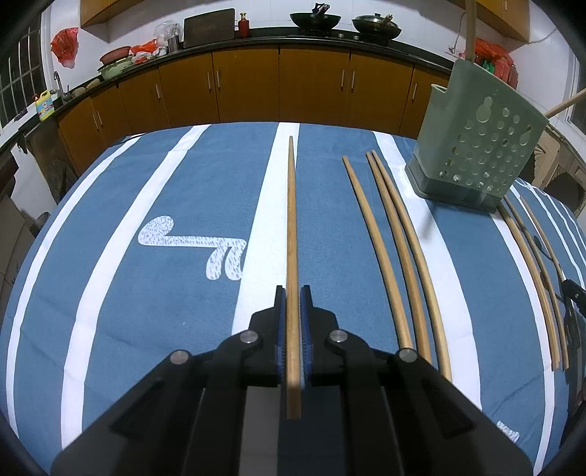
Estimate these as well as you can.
distance camera to the surface at <425, 246> (inches):
6.3
the surface at <279, 142> depth (inches):
9.9
the surface at <130, 177> distance from viewpoint (inches):
8.4
distance camera to the surface at <470, 329> (inches):
4.4
the surface at <247, 200> depth estimate (inches):
7.3
farther from lens, the surface at <213, 256> or the surface at <270, 420>:
surface at <213, 256>
